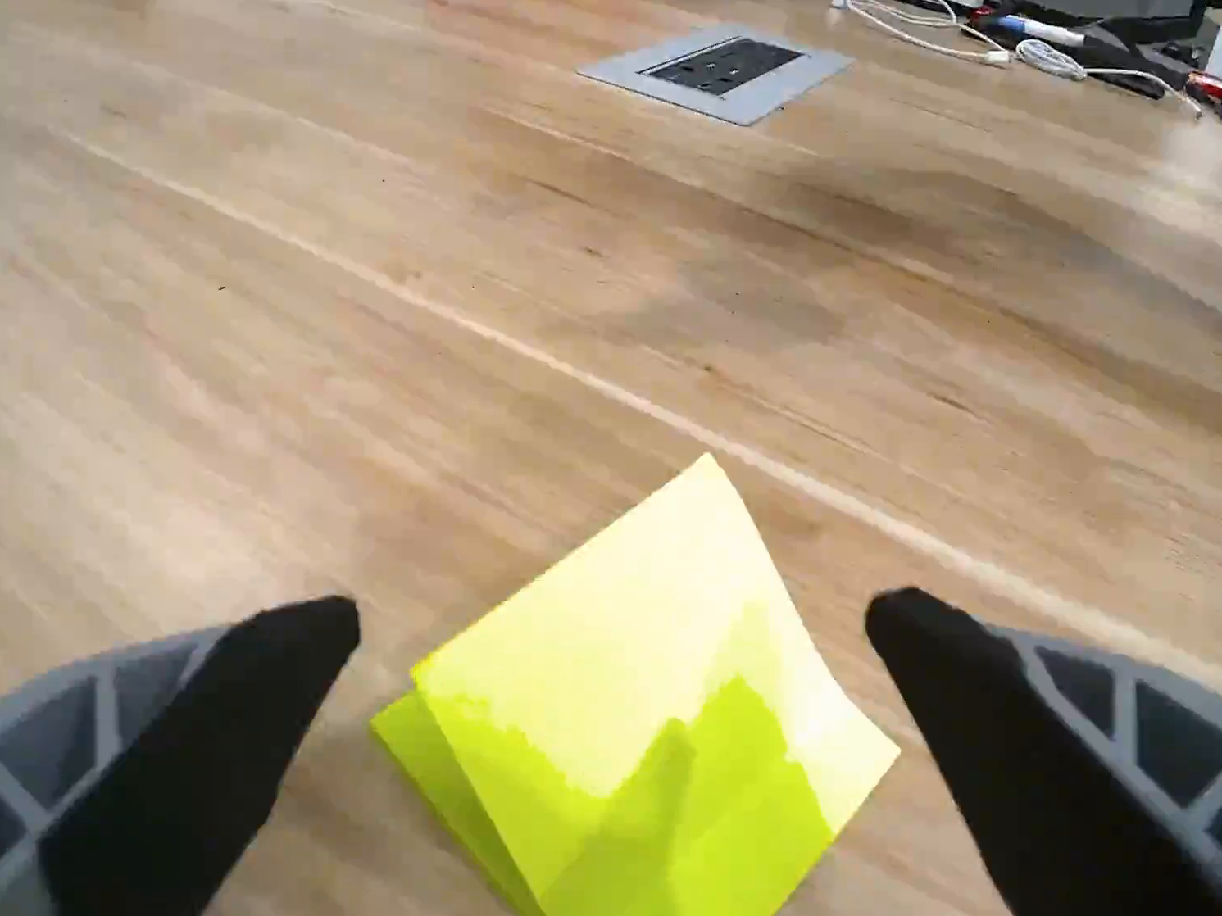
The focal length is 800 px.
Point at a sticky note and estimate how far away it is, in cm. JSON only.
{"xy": [642, 745], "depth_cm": 13.4}
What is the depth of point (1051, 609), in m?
0.202
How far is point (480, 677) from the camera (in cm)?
11.9
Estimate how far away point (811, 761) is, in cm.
15.6
